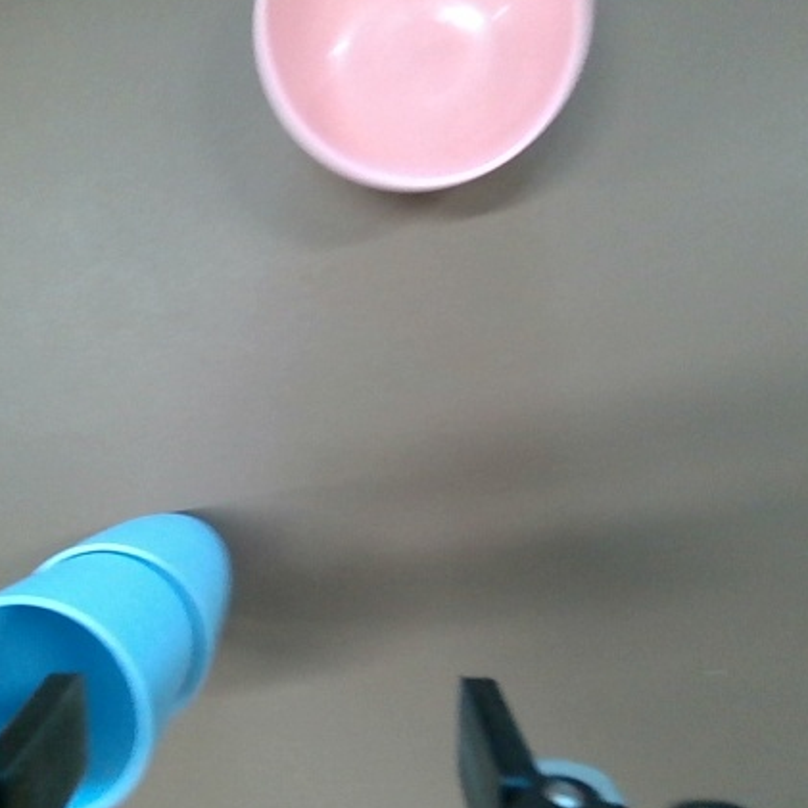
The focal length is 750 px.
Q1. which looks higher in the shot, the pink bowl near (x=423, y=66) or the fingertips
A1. the pink bowl near (x=423, y=66)

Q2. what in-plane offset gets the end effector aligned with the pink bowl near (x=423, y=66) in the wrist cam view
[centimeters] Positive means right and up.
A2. (+5.8, +21.0)

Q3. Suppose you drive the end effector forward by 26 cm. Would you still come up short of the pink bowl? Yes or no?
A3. no

